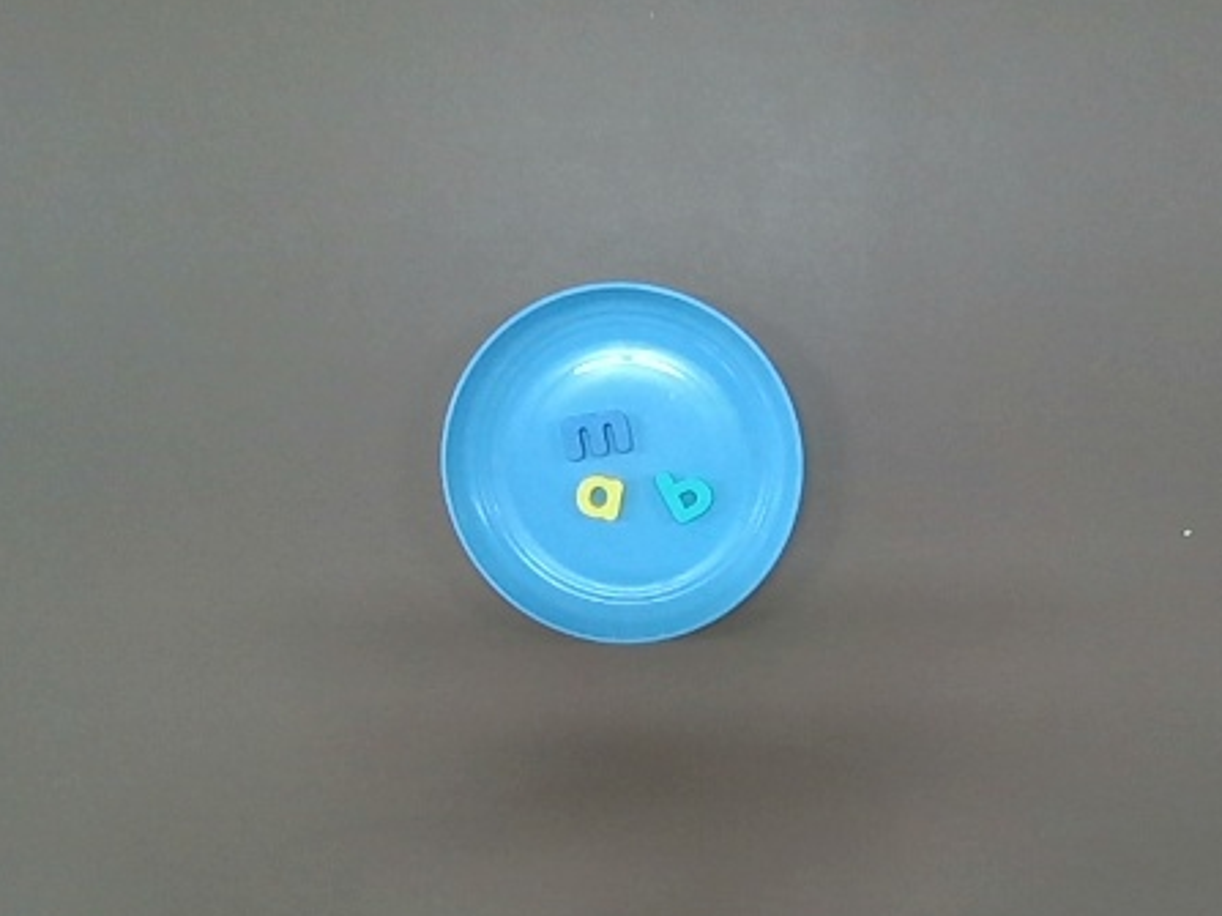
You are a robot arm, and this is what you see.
Measured across, the blue plate at (621, 436) comes to 20 centimeters.
In this image, the depth of the blue plate at (621, 436) is roughly 59 centimeters.
